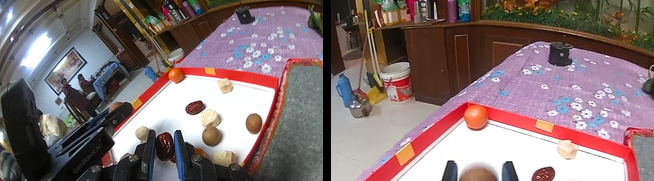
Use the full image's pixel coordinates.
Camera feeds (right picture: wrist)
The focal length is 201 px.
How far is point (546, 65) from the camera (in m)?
0.526
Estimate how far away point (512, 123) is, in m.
0.288
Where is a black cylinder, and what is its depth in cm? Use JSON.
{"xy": [560, 55], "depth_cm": 51.0}
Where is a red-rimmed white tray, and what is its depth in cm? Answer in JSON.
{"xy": [578, 135], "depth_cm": 24.7}
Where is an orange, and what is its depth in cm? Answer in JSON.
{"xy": [476, 117], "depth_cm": 27.9}
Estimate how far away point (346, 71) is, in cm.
289.1
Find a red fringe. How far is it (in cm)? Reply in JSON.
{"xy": [635, 131], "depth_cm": 26.4}
